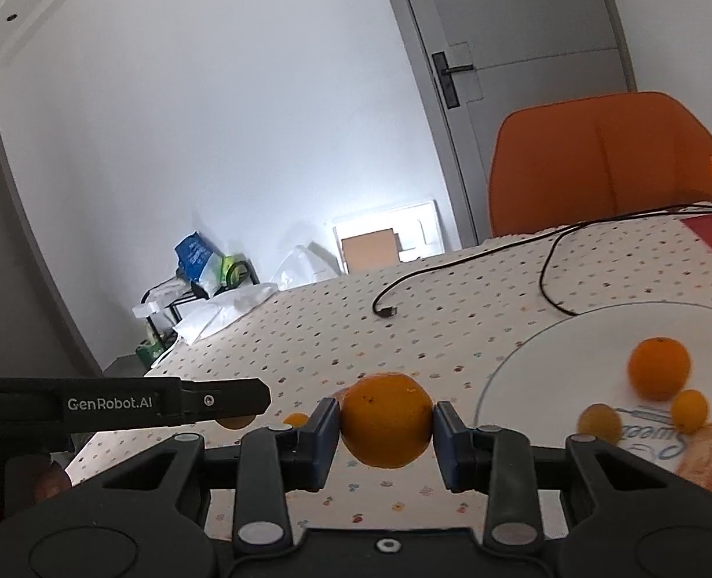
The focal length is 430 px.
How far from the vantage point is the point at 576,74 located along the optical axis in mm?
1381

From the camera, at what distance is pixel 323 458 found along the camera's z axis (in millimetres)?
99

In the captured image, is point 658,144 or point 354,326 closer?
point 354,326

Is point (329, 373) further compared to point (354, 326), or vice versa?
point (354, 326)

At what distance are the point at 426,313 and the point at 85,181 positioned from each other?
246.0 cm

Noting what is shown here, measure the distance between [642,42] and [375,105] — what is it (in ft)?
3.587

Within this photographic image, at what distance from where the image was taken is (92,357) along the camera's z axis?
8.132ft

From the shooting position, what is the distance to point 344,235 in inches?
74.16

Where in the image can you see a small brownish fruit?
[598,424]

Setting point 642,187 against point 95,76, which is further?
point 95,76

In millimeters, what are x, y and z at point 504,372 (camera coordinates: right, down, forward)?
(92, 52, 255)

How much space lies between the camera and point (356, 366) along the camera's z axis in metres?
0.398

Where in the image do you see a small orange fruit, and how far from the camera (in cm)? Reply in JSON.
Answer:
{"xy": [690, 410], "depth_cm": 17.6}

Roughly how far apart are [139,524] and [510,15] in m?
1.806

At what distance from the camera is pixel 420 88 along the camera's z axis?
5.120 ft

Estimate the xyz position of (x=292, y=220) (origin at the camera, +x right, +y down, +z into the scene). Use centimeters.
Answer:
(-29.3, -31.4, 195.1)

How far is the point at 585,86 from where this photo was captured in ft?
4.564

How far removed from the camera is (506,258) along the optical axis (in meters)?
0.510

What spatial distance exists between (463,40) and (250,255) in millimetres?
1370
